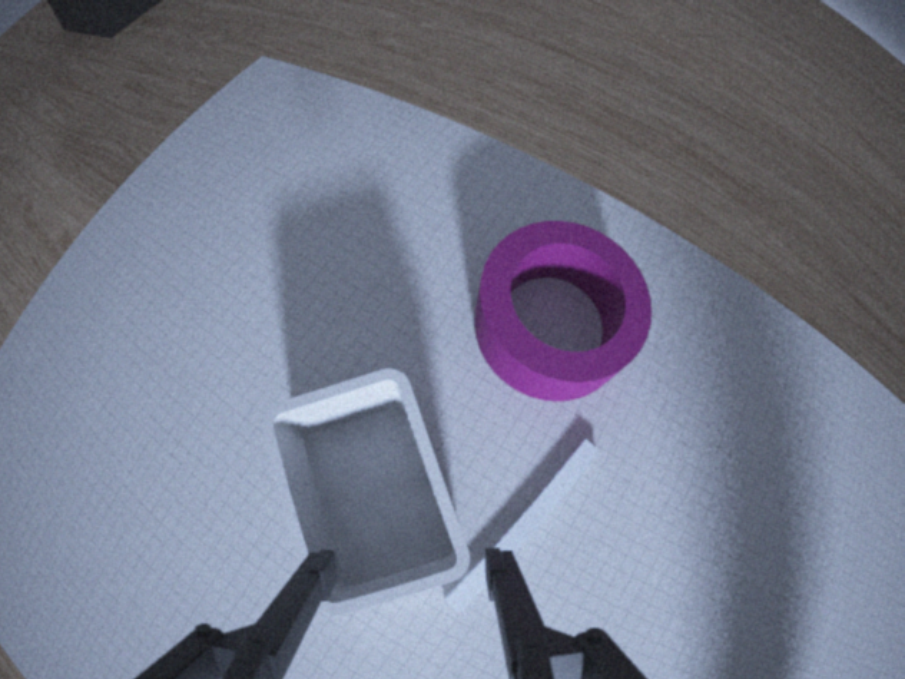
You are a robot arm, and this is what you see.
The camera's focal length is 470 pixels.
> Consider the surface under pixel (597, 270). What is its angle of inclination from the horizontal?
Around 90°
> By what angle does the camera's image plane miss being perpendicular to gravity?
Around 21°
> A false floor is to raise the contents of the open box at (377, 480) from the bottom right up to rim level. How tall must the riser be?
Around 6.2 cm
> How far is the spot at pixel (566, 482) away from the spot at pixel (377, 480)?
Around 12.0 cm
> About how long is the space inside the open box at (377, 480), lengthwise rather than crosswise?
Around 10.2 cm
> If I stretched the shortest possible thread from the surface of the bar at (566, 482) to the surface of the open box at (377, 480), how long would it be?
Around 1.1 cm
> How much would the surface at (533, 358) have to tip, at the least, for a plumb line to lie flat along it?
Around 89°
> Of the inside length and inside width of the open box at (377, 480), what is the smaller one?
Around 7.0 cm
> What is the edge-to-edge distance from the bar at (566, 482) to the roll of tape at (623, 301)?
Around 2.9 cm
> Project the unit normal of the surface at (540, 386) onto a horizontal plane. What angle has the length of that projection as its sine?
Around 90°
